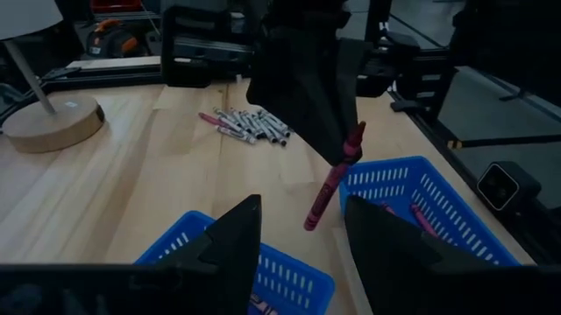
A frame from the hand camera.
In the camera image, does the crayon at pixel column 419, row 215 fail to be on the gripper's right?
no
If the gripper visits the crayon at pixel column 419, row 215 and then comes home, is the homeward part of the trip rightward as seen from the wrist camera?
no
